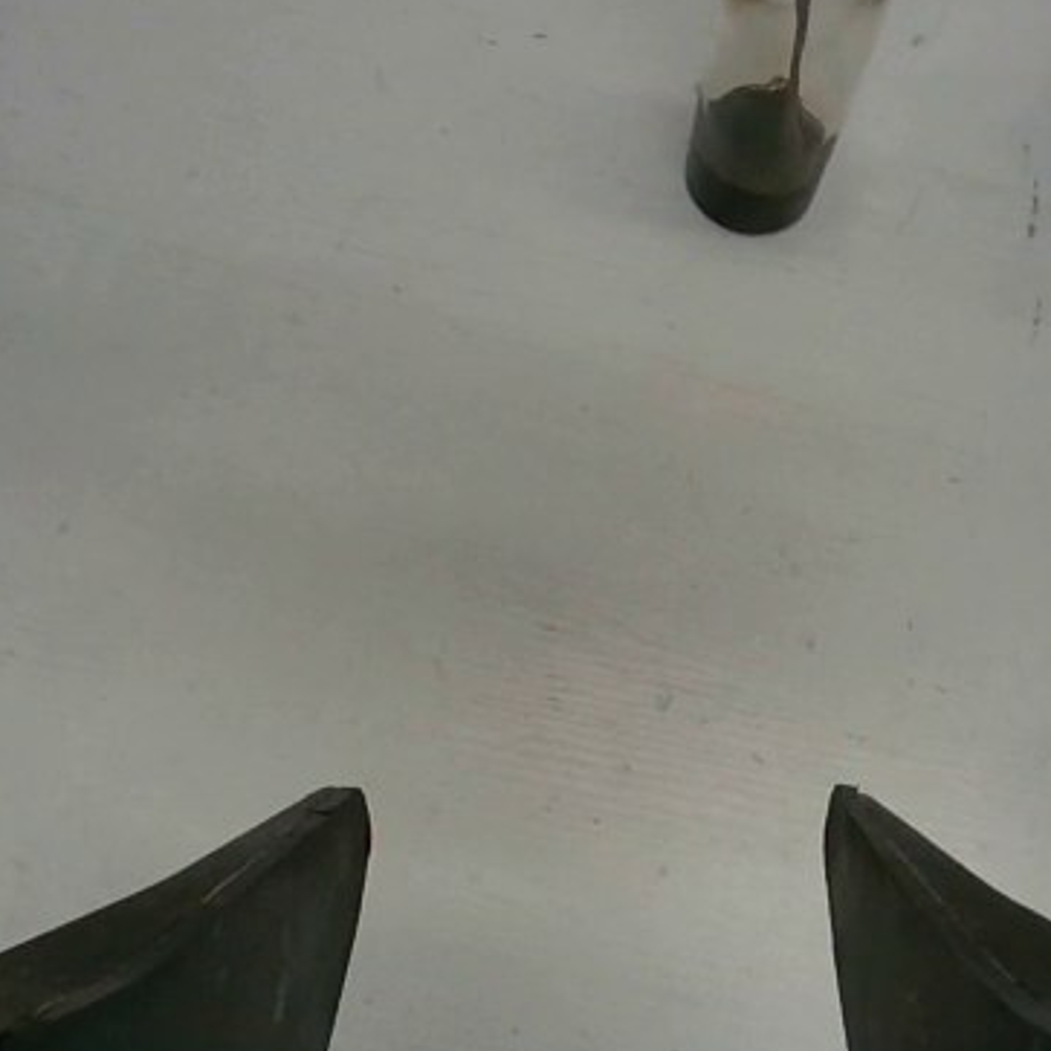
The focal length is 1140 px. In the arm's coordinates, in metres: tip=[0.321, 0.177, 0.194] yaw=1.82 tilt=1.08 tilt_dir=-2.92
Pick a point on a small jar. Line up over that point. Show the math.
Small jar: pixel (797, 41)
Spot straight below the gripper: (586, 872)
Offset right in the picture ≈ 0.048 m
Offset up in the picture ≈ 0.196 m
Picture right, in the arm's axes = (cos(yaw), sin(yaw)) = (cos(1.82), sin(1.82)) = (-0.247, 0.969)
Picture up, in the arm's axes = (-sin(yaw), cos(yaw)) = (-0.969, -0.247)
Move = offset right * picture right + offset up * picture up = 0.048 * (-0.247, 0.969) + 0.196 * (-0.969, -0.247) = (-0.202, -0.002) m
New position = tip + move = (0.321, 0.177) + (-0.202, -0.002) = (0.119, 0.175) m
Length of the move = sqrt((-0.202)^2 + (-0.002)^2) = 0.202 m
Lined up before moving (within 0.02 m)? 0.202 >= 0.02, so no
